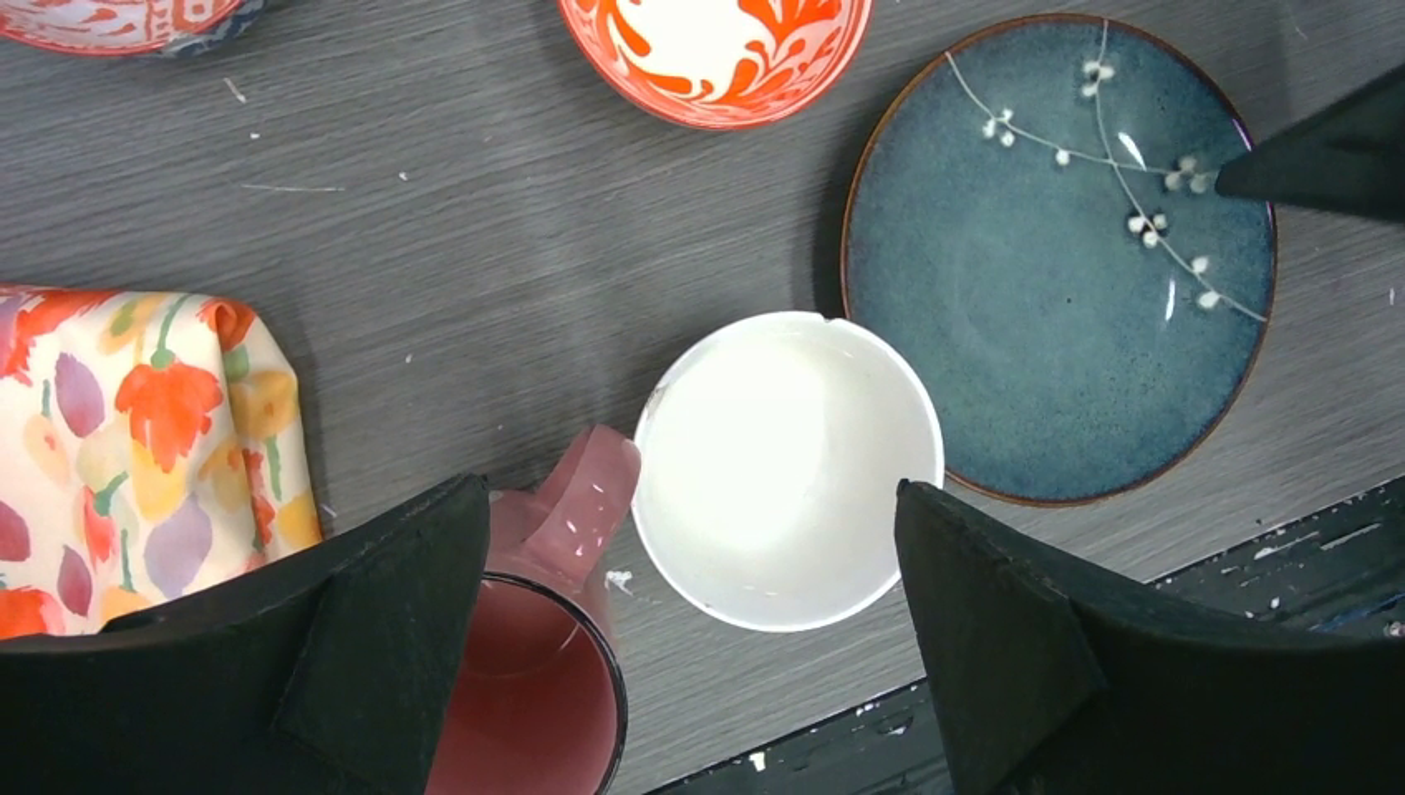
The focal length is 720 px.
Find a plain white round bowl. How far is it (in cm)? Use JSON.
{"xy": [787, 429], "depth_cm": 29.6}
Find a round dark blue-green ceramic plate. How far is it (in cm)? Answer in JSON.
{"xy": [1061, 272], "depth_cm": 33.6}
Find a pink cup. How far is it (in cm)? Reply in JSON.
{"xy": [534, 724], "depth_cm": 25.4}
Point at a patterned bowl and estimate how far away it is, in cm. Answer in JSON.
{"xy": [719, 62], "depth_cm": 28.6}
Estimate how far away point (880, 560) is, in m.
0.271
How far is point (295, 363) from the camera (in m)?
0.282
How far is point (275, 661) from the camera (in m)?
0.074
